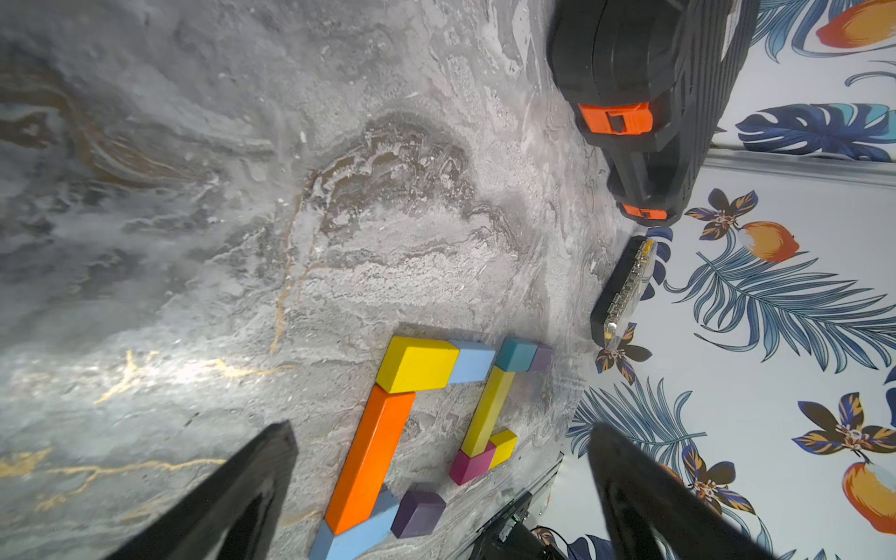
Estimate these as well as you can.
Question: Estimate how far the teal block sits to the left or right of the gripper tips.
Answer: 3.0 in right, roughly.

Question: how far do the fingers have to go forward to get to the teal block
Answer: 7.3 in in the pointing direction.

